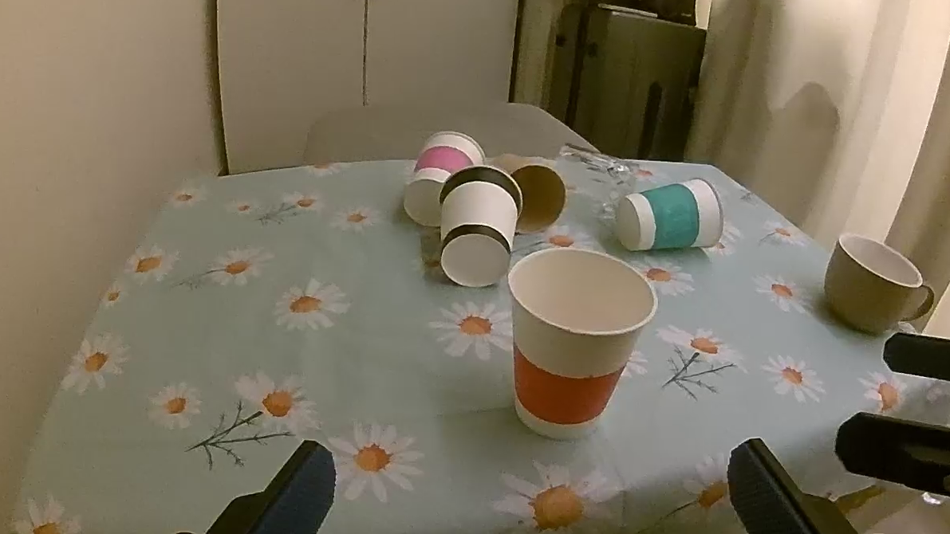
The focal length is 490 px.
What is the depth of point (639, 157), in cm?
133.0
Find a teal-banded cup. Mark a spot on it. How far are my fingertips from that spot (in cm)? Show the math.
Where the fingertips would meet: at (533, 437), depth ≈ 13.1 cm
Teal-banded cup: at (684, 212), depth ≈ 44.3 cm
Ahead = object depth - fingertip depth = 44.3 - 13.1 = 31.2 cm
Right of the fingertips ≈ 14.2 cm
Down from the fingertips ≈ -12.5 cm
Straight-line distance = √(ahead² + right² + down²) = √(31.2² + 14.2² + (-12.5)²) = 36.5 cm
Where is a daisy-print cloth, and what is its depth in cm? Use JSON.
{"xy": [277, 309], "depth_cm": 33.8}
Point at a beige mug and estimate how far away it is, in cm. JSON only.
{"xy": [875, 284], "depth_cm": 36.7}
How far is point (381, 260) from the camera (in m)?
0.410
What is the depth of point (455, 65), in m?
1.503
